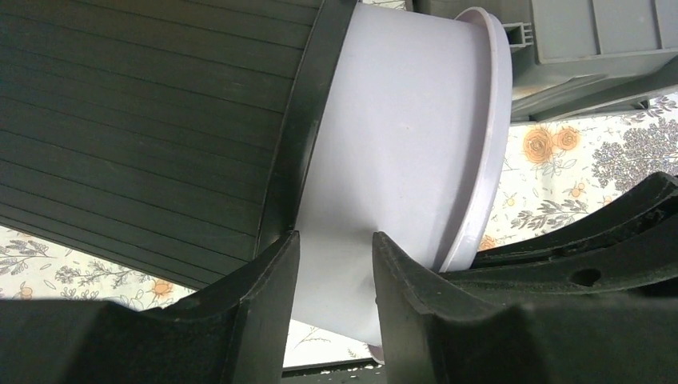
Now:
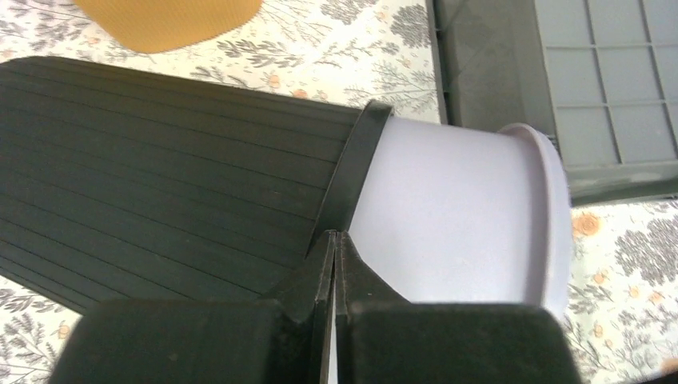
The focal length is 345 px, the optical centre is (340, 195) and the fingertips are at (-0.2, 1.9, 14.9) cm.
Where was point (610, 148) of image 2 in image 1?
[590, 37]
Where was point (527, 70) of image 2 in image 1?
out of view
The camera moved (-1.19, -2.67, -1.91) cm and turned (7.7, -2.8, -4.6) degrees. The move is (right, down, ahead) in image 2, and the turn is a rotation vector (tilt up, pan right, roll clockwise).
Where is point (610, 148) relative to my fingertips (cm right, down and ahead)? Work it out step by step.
In image 1: (590, 37)
Lens distortion: small
Without the rotation = (590, 37) rotated by (-7.7, 2.8, 4.6) degrees = (614, 106)
Parallax in y = 106 - 148 = -42 px
Pixels from centre = 106 - 195 = -89 px
Depth = (focal length · move down - pixels from centre · move ahead) / parallax = (345 · (-2.67) - (-89) · (-1.91)) / (-42) = (-921.15 - 169.99) / (-42) = -1091.14 / (-42) = 26.0 cm
Right of the camera ≈ 20.6 cm
Down from the camera ≈ -3.6 cm
Offset = (right, down, depth) - fingertips = (20.6, -3.6, 26.0) - (-0.2, 1.9, 14.9) = (20.8, -5.5, 11.1) cm
Is that point where the fingertips would close? no
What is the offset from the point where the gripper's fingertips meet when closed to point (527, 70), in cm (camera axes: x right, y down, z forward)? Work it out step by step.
In image 1: out of view, so can't triangulate
Estimated depth ≈ 28.1 cm
Right of the camera ≈ 15.4 cm
Down from the camera ≈ -10.4 cm
Offset = (right, down, depth) - fingertips = (15.4, -10.4, 28.1) - (-0.2, 1.9, 14.9) = (15.6, -12.3, 13.2) cm
Is that point where the fingertips would close? no
